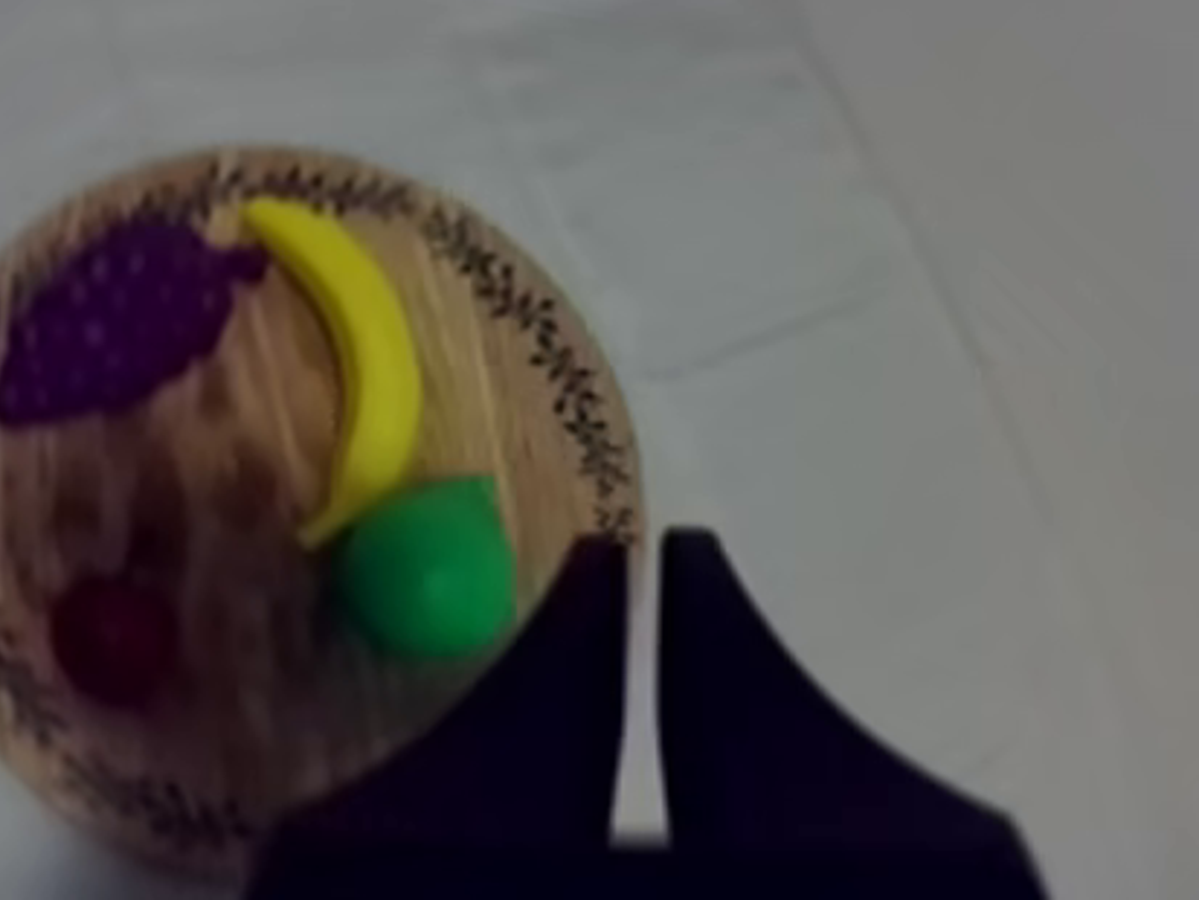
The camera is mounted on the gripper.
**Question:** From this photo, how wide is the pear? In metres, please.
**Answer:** 0.063

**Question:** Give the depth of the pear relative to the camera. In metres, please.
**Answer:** 0.386

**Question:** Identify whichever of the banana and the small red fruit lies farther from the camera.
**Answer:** banana

